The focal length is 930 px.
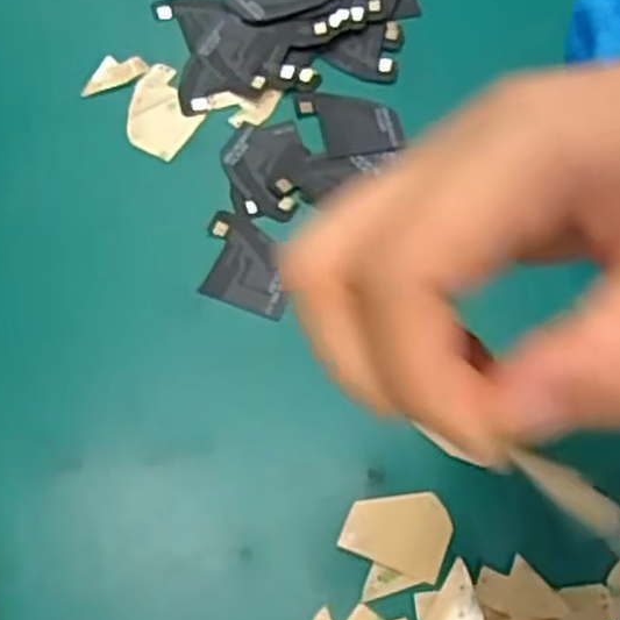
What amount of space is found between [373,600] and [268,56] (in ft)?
0.67

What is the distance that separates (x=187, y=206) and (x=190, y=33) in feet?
0.28

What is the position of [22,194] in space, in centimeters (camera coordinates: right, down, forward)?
(-10.0, -4.0, 32.8)

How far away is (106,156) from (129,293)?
0.06 metres

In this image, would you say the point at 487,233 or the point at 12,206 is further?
the point at 12,206

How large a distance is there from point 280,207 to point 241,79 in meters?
0.06

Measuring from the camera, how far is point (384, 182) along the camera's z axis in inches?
7.09

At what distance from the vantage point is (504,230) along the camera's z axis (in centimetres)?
16.0

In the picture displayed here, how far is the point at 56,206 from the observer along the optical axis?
0.32 m

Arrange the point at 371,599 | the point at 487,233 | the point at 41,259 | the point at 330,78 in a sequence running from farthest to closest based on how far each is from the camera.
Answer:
the point at 330,78 → the point at 41,259 → the point at 371,599 → the point at 487,233

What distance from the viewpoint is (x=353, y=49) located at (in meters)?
0.36

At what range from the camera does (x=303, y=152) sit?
13.20 inches

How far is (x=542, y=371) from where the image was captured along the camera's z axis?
164 mm

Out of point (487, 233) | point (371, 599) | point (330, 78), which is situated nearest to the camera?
point (487, 233)

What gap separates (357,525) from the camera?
0.27 m

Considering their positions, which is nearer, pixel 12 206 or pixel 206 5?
pixel 12 206

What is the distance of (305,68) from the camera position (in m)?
0.35

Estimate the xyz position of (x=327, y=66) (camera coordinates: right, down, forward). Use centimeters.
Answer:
(0.7, -9.3, 35.3)

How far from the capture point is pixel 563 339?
0.17m

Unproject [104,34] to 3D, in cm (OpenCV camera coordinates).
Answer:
(-8.1, -10.9, 36.6)

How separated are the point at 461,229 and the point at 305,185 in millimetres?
173

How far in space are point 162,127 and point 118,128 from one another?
16 mm
